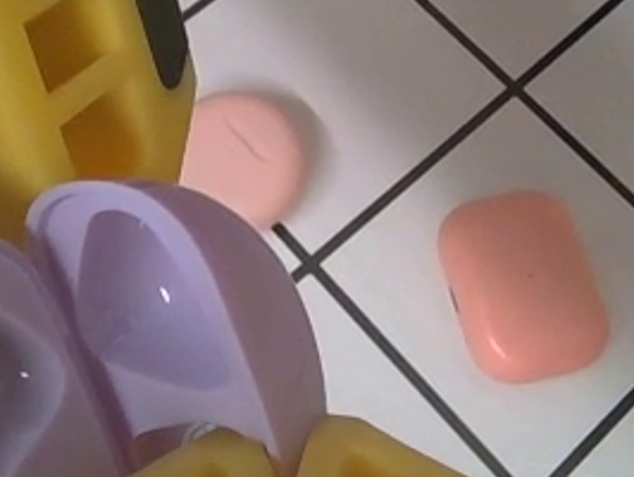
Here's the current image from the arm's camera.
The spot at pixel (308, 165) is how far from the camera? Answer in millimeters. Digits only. 325
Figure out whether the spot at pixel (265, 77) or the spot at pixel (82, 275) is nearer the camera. spot at pixel (82, 275)
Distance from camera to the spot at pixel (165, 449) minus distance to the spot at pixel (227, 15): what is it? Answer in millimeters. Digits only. -248
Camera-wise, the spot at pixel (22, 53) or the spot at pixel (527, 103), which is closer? spot at pixel (22, 53)
